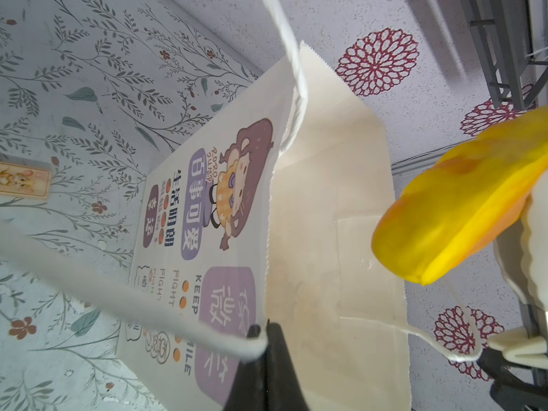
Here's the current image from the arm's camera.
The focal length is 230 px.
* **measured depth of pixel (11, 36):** 9.9 inches
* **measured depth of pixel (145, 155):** 12.8 inches
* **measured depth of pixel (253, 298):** 4.2 inches
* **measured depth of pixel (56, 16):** 11.1 inches
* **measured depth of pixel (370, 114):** 7.3 inches
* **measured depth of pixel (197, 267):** 6.3 inches
